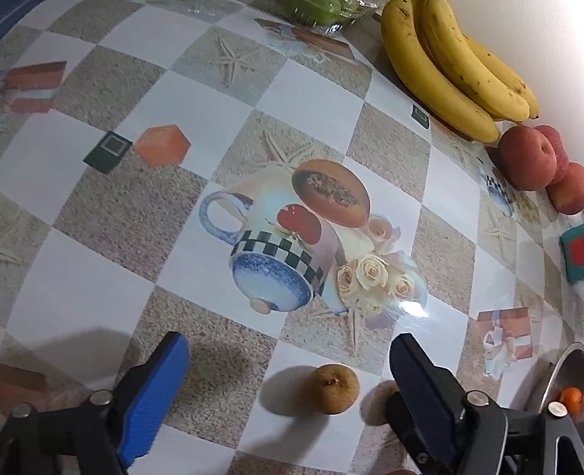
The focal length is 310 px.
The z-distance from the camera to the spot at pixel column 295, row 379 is 14.4 cm.
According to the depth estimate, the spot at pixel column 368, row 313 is 16.9 cm from the camera.
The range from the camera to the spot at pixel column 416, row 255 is 19.3 cm.
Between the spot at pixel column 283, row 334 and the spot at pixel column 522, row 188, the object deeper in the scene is the spot at pixel column 522, row 188.
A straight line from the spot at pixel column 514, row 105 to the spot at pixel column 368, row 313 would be 25.7 cm long.
